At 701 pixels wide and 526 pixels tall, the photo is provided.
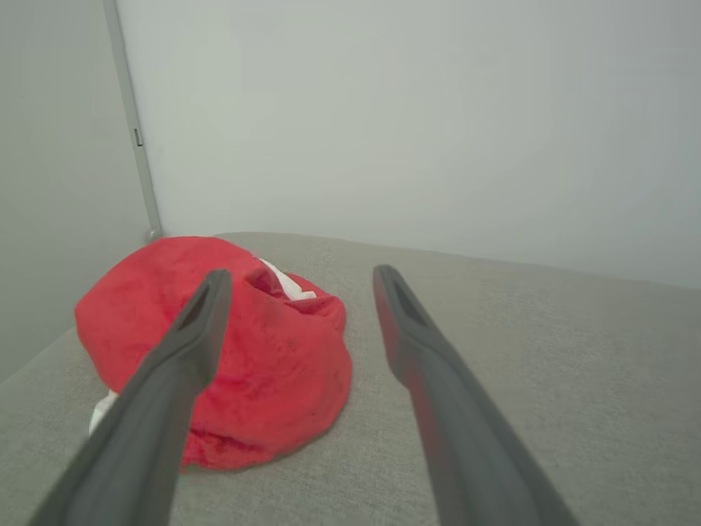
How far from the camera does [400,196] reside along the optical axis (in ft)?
2.16

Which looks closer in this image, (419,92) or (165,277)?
(165,277)

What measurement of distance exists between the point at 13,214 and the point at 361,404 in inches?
23.46

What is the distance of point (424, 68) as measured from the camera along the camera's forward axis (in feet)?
1.84

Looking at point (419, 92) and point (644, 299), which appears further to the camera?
point (419, 92)

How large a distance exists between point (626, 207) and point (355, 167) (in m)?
0.44

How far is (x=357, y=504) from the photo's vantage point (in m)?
0.20

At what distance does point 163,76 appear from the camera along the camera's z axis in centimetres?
64.4

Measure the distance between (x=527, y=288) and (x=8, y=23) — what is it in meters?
0.77

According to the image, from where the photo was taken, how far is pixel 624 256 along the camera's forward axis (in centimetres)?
62.7

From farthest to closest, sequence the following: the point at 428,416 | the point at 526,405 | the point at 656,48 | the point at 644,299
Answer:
1. the point at 656,48
2. the point at 644,299
3. the point at 526,405
4. the point at 428,416

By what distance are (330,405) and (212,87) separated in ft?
2.06

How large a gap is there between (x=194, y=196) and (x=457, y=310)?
0.62 metres

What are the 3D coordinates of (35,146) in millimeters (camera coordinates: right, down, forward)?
(-495, -183, 504)

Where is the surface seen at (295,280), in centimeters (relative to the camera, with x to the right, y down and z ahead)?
(-6.1, 2.0, 39.0)

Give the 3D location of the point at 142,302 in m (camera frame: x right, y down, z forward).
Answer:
(-0.164, 0.031, 0.268)

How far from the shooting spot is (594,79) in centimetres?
52.5

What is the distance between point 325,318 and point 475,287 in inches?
7.45

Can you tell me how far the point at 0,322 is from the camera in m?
0.49

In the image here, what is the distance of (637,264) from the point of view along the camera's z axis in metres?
0.63

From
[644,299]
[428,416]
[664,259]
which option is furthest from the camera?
[664,259]

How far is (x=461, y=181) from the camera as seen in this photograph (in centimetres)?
62.5

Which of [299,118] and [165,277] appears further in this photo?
[299,118]
